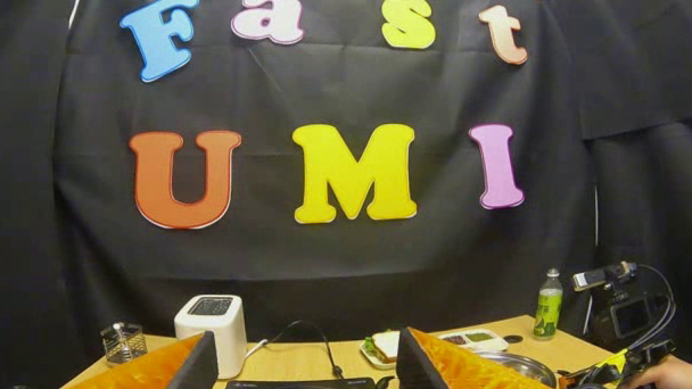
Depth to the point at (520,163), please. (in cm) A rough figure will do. The depth is 116cm.
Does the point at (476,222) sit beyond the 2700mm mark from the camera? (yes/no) no
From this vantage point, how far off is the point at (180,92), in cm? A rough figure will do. 96cm, roughly.
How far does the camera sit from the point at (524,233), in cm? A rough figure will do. The depth is 115cm.
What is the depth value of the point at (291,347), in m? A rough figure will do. I'd say 0.85m.
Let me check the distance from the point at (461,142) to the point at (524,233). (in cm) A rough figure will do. I get 42cm.
